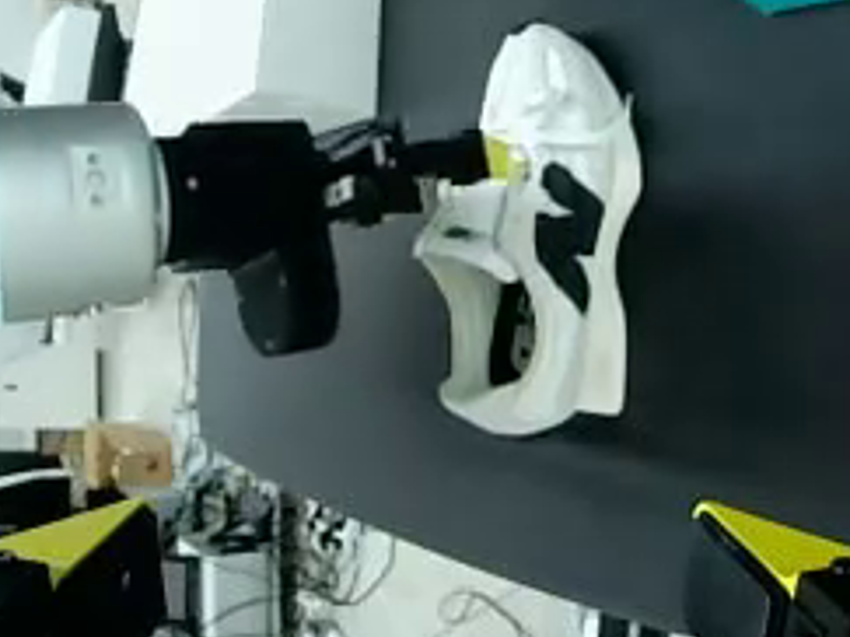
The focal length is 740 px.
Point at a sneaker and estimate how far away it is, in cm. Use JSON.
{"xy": [519, 250], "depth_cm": 44.7}
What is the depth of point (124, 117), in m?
0.304
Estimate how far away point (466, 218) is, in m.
0.439
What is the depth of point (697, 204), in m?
0.463
